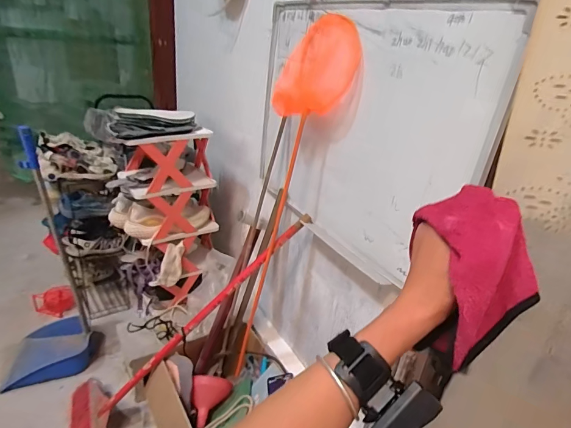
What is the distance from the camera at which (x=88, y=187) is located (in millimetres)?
1361

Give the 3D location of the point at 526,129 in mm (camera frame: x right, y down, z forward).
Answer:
(203, -70, 312)

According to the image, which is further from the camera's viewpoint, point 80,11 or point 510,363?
point 80,11

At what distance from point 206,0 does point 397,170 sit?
4.750ft

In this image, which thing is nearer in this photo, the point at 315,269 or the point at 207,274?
the point at 315,269

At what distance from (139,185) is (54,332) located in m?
0.714

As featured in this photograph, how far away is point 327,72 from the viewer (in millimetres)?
830

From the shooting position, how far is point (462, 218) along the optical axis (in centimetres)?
29.1

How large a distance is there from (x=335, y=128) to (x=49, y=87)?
2213 millimetres

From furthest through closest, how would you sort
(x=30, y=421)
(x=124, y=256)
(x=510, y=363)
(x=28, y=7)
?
(x=28, y=7) > (x=124, y=256) > (x=30, y=421) > (x=510, y=363)

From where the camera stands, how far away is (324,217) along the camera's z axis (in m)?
0.903

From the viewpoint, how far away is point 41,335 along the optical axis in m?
1.394

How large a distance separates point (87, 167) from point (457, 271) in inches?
53.38

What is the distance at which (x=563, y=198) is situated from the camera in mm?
298

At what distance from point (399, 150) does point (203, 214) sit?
76.3cm

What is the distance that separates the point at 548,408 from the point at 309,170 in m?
0.730

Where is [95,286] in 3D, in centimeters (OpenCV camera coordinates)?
(-82.7, 32.7, 164.3)

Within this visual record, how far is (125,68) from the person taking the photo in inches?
97.24

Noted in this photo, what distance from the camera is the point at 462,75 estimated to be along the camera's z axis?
575mm

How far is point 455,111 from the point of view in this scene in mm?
595

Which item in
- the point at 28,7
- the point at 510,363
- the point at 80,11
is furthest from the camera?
the point at 80,11

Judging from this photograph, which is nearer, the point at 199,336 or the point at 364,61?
the point at 364,61

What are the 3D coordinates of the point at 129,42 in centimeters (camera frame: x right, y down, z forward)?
(-95.0, -103.1, 245.0)
